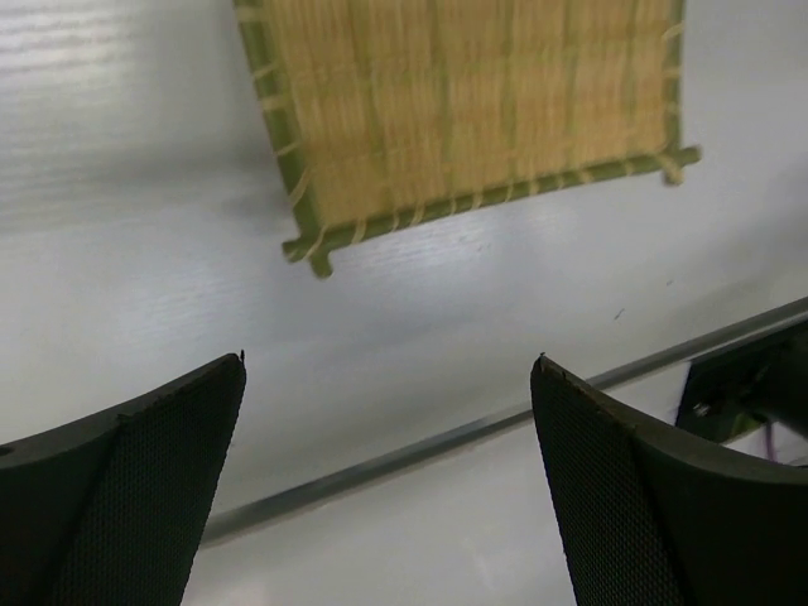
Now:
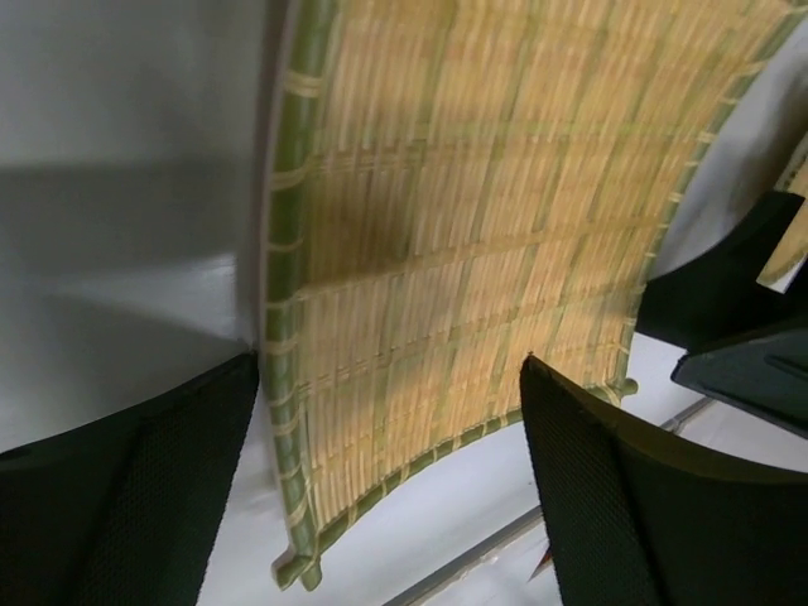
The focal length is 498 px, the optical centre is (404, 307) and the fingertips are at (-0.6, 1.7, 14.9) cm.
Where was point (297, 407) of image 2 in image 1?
[282, 94]
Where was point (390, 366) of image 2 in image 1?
[371, 78]
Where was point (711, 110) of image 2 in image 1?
out of view
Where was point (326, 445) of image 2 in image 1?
[320, 146]
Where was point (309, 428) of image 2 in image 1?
[299, 121]
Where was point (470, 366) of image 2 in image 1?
[470, 104]
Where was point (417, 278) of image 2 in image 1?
out of view
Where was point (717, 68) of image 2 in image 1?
out of view
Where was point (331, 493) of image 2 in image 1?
[334, 197]
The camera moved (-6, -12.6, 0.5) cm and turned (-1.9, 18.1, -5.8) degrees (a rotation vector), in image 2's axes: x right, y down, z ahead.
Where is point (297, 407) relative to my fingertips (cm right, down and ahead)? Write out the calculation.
Same point in image 1: (282, 94)
Lens distortion: small
With the camera's turn undone = (282, 94) rotated by (1.9, -18.1, 5.8) degrees = (119, 21)
Parallax in y = 21 - 407 = -386 px
Pixels from centre = 21 - 307 = -286 px
Depth = (focal length * move down - pixels from centre * move ahead) / parallax = (498 * (-12.6) - (-286) * 0.5) / (-386) = (-6274.8 - (-143)) / (-386) = -6131.8 / (-386) = 15.9 cm
Right of the camera = (x - centre x) * depth / focal length = (297 - 404) * 15.9 / 498 = -3.4 cm
Down from the camera = (y - centre y) * depth / focal length = (407 - 307) * 15.9 / 498 = 3.2 cm
From the fingertips = (right, down, depth) - fingertips = (-3.4, 3.2, 15.9) - (-0.6, 1.7, 14.9) = (-2.8, 1.5, 1.0) cm
Is that point where the fingertips would close? maybe
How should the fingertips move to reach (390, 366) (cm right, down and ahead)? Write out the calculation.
Same point in image 1: (371, 78)
Lens distortion: small
With the camera's turn undone = (371, 78) rotated by (1.9, -18.1, 5.8) degrees = (229, 30)
Parallax in y = 30 - 366 = -336 px
Pixels from centre = 30 - 307 = -277 px
Depth = (focal length * move down - pixels from centre * move ahead) / parallax = (498 * (-12.6) - (-277) * 0.5) / (-336) = (-6274.8 - (-138.5)) / (-336) = -6136.3 / (-336) = 18.3 cm
Right of the camera = (x - centre x) * depth / focal length = (390 - 404) * 18.3 / 498 = -0.5 cm
Down from the camera = (y - centre y) * depth / focal length = (366 - 307) * 18.3 / 498 = 2.2 cm
From the fingertips = (right, down, depth) - fingertips = (-0.5, 2.2, 18.3) - (-0.6, 1.7, 14.9) = (0.1, 0.5, 3.4) cm
Is that point where the fingertips would close? no
